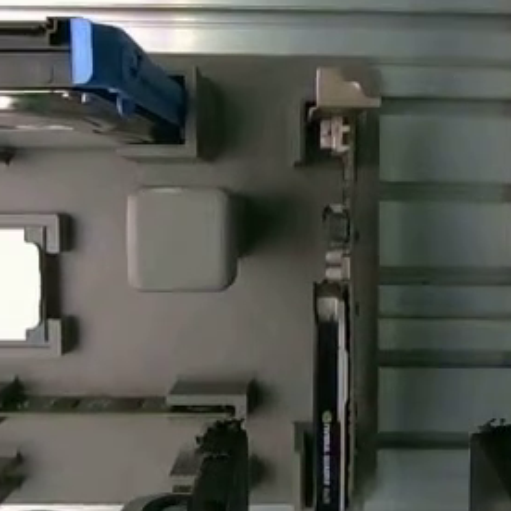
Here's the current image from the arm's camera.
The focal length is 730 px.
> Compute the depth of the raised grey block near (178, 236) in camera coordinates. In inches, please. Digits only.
7.8
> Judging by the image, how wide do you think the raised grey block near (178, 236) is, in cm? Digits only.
3.0
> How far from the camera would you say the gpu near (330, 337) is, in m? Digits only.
0.265
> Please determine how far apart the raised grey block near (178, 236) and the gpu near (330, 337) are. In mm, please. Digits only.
88
